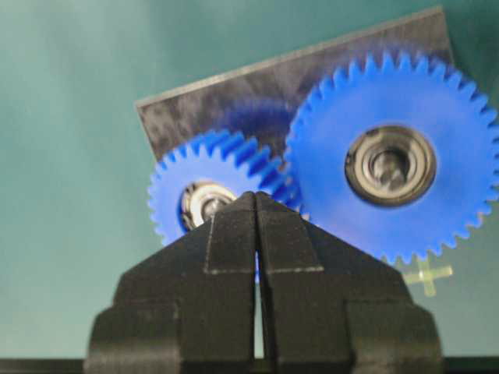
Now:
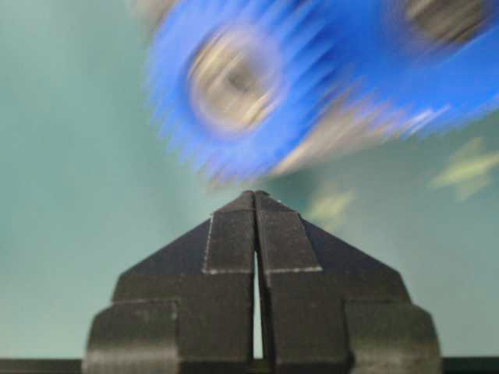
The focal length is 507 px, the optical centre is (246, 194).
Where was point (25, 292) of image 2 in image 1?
[19, 339]
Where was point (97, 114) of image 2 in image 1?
[101, 192]
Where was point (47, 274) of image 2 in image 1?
[41, 326]
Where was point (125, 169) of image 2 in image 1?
[122, 242]
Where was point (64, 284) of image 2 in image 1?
[56, 335]
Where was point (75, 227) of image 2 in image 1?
[71, 287]
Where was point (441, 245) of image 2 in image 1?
hidden
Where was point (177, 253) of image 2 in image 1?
on the gripper
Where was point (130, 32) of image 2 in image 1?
[137, 128]
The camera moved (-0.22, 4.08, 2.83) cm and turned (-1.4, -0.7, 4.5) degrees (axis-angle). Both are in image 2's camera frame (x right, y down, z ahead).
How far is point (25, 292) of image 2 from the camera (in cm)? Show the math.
In image 1: (19, 339)
Lens distortion: small
Without the rotation = (19, 339) rotated by (1.4, 0.7, -4.5) degrees = (39, 342)
Shift in y = 342 - 292 = 50 px
Pixels from centre = 342 - 194 = 148 px
Depth = (focal length × move down - pixels from centre × move ahead) / shift = (507 × 4.08 - 148 × 2.83) / 50 = (2068.56 - 418.84) / 50 = 1649.72 / 50 = 33.0 cm
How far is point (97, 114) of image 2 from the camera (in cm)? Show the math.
In image 1: (101, 192)
Lens distortion: small
Without the rotation = (101, 192) rotated by (1.4, 0.7, -4.5) degrees = (107, 191)
Shift in y = 191 - 114 = 77 px
Pixels from centre = 191 - 194 = -3 px
Depth = (focal length × move down - pixels from centre × move ahead) / shift = (507 × 4.08 - (-3) × 2.83) / 77 = (2068.56 - (-8.49)) / 77 = 2077.05 / 77 = 27.0 cm
